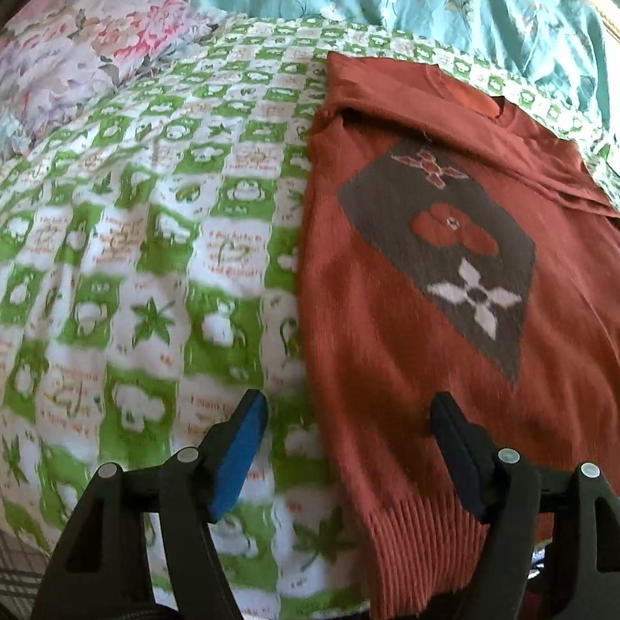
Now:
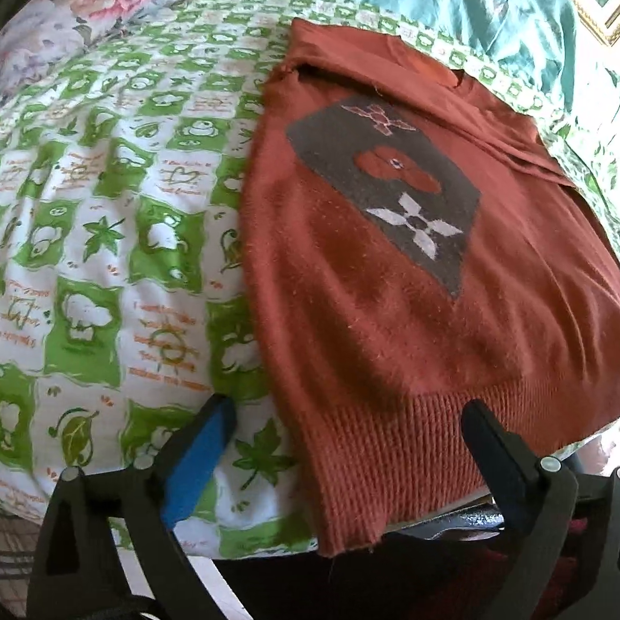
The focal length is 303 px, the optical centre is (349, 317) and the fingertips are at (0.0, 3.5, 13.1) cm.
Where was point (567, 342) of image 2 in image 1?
[616, 404]
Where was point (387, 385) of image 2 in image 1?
[447, 479]
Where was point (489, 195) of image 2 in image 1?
[542, 245]
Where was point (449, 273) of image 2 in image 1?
[509, 354]
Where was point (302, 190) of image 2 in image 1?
[360, 270]
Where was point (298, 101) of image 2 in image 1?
[346, 155]
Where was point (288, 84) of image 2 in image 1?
[333, 134]
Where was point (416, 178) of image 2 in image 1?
[473, 239]
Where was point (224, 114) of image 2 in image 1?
[269, 172]
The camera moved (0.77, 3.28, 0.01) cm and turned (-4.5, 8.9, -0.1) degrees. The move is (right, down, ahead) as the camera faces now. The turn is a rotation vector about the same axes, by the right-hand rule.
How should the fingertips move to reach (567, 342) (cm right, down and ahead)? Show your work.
Match in image 1: (616, 404)
Lens distortion: too large to triangulate
Depth by eye ≈ 19.2 cm
Right of the camera ≈ 17.2 cm
Down from the camera ≈ 2.0 cm
Offset = (right, down, depth) − fingertips = (17.2, 2.0, 19.2) − (0.0, 3.5, 13.1) = (17.2, -1.5, 6.1) cm
Would closing now pinch that exact spot? no
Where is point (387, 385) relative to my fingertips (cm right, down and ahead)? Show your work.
Match in image 1: (447, 479)
Lens distortion: too large to triangulate
Depth by eye ≈ 12.5 cm
Right of the camera = (x − centre x) × depth / focal length = (387 − 349) × 12.5 / 303 = 1.6 cm
Down from the camera = (y − centre y) × depth / focal length = (385 − 317) × 12.5 / 303 = 2.8 cm
Offset = (right, down, depth) − fingertips = (1.6, 2.8, 12.5) − (0.0, 3.5, 13.1) = (1.6, -0.7, -0.6) cm
Would closing now pinch that exact spot? yes
